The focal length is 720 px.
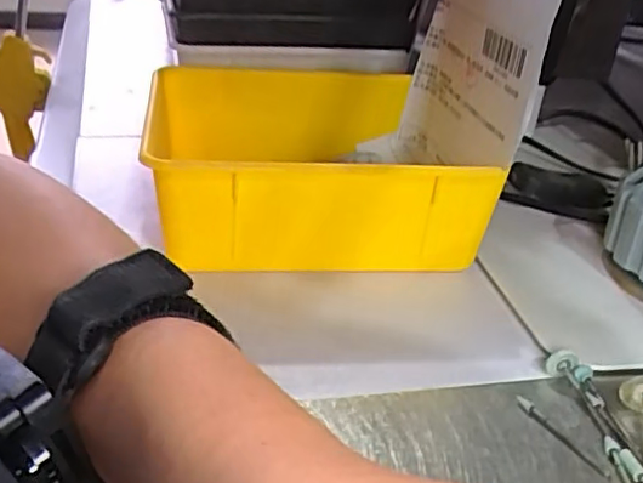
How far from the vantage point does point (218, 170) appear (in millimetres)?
317

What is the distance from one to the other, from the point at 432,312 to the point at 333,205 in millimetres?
69

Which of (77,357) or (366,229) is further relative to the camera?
(366,229)

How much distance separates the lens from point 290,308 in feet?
1.12

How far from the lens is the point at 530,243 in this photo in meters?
0.41

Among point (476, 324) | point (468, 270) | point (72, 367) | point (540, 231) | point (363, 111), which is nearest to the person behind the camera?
point (72, 367)

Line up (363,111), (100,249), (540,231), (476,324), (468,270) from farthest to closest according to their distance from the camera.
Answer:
(363,111) > (540,231) > (468,270) > (476,324) > (100,249)

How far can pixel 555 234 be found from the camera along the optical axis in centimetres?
42.8

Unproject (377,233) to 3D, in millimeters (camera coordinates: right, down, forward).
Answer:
(28, -4, 356)

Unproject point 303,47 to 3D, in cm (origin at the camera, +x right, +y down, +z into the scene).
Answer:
(-1.2, -13.3, 50.3)

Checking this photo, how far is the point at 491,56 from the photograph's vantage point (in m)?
0.38

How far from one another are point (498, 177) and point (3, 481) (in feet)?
0.83

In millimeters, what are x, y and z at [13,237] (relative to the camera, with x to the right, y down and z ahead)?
(-101, -1, 235)

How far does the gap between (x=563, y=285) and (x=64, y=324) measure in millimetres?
261

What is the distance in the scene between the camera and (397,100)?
482 millimetres

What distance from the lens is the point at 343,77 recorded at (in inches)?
17.84

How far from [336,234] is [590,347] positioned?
0.13m

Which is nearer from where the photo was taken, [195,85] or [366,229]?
[366,229]

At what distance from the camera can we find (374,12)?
514mm

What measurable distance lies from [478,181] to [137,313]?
196 millimetres

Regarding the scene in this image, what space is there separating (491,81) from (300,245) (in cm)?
13.0

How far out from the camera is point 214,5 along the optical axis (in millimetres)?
513

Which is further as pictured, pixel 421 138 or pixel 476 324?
pixel 421 138
